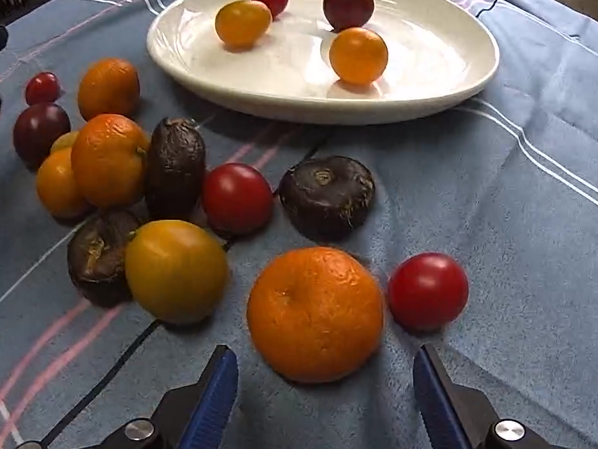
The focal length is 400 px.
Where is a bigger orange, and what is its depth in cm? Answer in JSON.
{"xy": [315, 310], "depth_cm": 11.6}
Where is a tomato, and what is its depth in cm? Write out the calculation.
Position in the image: (429, 283)
Endpoints: (409, 259), (445, 324)
Size in the image = √((445 - 409)² + (324 - 259)²) = 74 px
Real size ≈ 2.7 cm
Depth = focal length · real size / size in the image = 400 · 2.7 / 74 = 14.6 cm
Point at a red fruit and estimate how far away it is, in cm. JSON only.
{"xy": [40, 124], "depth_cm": 17.4}
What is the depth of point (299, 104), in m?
0.179
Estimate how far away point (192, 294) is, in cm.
12.8
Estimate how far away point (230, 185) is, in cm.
15.9
